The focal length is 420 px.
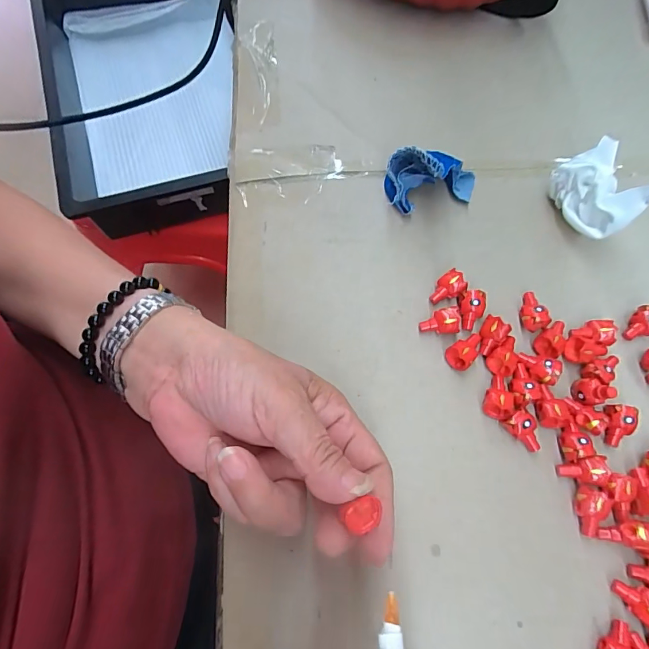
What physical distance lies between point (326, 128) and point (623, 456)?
30.7cm

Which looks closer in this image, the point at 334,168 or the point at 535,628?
the point at 535,628

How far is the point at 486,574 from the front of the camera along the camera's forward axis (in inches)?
8.69

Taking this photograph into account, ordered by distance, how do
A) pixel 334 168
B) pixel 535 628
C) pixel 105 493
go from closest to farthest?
pixel 535 628
pixel 105 493
pixel 334 168

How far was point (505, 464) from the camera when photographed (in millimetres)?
244

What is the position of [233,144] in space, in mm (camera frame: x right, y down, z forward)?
(-71, -141, 336)

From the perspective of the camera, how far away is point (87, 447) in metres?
0.233

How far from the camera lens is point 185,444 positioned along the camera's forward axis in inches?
8.08

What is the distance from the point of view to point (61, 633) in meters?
0.203

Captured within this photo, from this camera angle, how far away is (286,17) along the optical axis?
15.83 inches

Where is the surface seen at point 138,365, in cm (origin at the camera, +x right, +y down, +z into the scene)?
(-9.5, 2.1, 21.8)

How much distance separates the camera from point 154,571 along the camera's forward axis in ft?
0.822

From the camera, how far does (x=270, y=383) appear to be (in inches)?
7.50

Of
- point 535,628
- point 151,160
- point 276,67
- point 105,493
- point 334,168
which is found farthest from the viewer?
point 151,160

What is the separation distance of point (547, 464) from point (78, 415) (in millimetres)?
266

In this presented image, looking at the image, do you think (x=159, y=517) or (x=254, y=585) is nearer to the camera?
(x=254, y=585)

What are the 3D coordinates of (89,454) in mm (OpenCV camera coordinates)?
(-128, 71, 232)

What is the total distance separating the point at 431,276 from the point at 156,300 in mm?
174

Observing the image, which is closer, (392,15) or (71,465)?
(71,465)

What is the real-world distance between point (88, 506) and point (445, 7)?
48.5cm

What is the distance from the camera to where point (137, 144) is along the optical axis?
0.620m

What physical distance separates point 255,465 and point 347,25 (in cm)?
40.5

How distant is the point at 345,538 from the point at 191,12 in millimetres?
848
